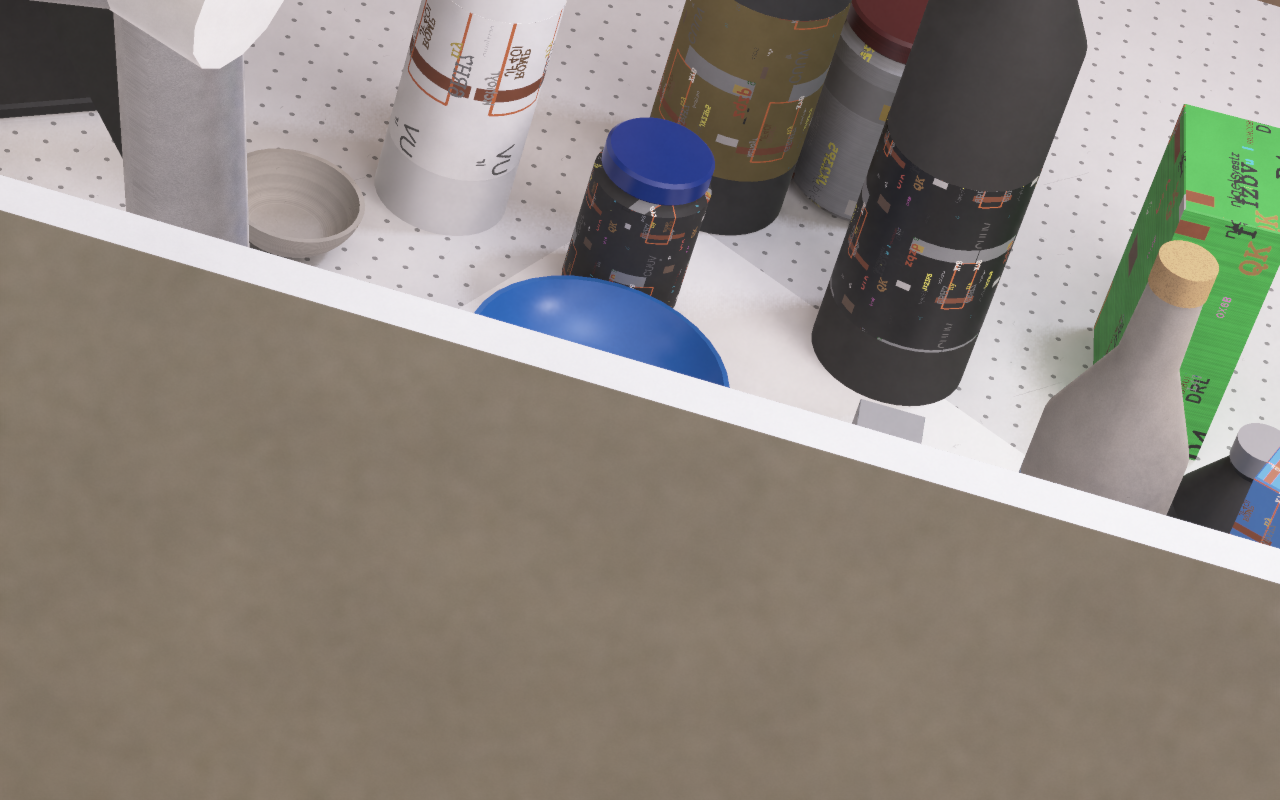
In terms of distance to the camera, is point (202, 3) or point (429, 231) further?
point (429, 231)

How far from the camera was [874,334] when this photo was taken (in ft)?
8.39

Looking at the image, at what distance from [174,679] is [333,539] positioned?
10.7cm

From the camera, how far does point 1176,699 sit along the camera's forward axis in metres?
1.80

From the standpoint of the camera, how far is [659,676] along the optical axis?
72.06 inches

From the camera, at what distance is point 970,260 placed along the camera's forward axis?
251.9 centimetres

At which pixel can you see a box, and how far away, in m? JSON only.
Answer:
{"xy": [1221, 215], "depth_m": 2.504}

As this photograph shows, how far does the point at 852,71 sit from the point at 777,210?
0.10 m

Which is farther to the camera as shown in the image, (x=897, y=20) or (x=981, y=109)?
(x=897, y=20)

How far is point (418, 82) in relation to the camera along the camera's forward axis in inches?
100.35

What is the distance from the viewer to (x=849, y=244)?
255.5 centimetres

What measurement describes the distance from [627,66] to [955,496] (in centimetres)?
104.2

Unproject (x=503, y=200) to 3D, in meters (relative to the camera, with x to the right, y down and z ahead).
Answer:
(-0.076, -0.111, 2.606)

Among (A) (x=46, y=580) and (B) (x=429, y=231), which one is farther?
(B) (x=429, y=231)

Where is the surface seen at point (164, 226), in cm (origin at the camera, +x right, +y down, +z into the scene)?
(-17.8, -6.5, 175.2)

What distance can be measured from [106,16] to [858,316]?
0.44 meters

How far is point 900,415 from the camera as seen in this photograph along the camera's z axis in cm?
251.9

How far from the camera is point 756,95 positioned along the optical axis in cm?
259.4
